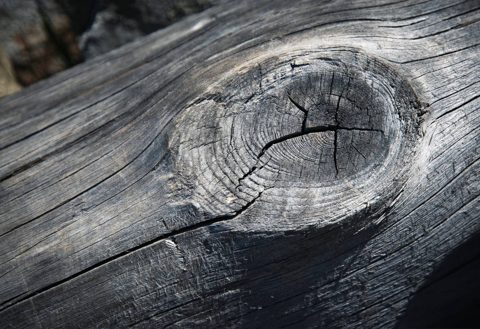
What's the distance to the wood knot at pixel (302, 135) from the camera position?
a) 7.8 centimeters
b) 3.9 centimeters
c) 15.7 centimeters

c

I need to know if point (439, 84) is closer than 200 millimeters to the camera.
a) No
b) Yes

b

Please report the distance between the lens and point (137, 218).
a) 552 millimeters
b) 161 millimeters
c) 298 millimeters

b

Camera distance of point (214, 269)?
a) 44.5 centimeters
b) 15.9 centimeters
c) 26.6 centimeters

b

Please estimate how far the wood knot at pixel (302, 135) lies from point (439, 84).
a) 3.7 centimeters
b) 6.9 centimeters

b

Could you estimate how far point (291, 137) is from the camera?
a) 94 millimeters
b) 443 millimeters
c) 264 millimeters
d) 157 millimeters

d

